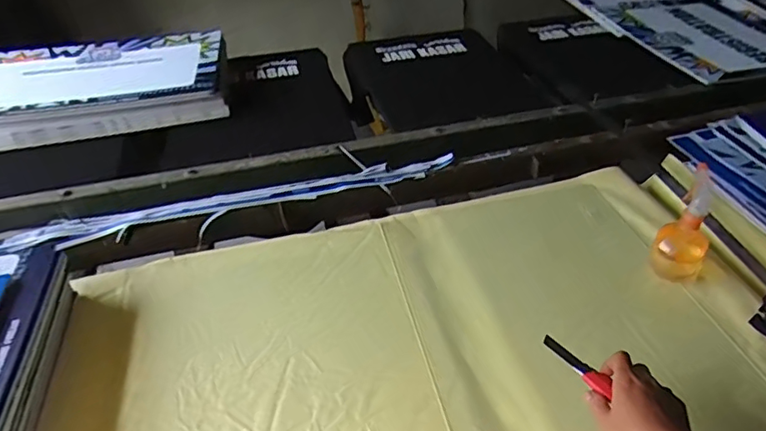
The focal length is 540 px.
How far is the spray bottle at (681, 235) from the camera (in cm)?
81.8
